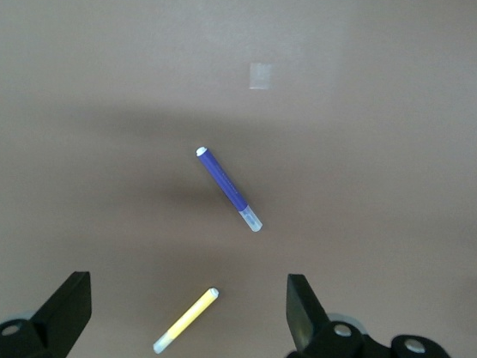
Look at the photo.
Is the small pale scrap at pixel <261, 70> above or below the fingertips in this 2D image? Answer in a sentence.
In the 2D image, the small pale scrap at pixel <261, 70> is above the fingertips.
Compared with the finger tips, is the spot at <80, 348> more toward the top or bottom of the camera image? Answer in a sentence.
The spot at <80, 348> is closer to the bottom edge than the finger tips.
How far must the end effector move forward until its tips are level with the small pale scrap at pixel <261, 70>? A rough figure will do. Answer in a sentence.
Along where the gripper points, the separation between its tips and the small pale scrap at pixel <261, 70> is 25 centimeters.
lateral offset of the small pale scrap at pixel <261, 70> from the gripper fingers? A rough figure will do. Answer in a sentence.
Taken left-right from the claw, the small pale scrap at pixel <261, 70> is located 7 centimeters to the right.
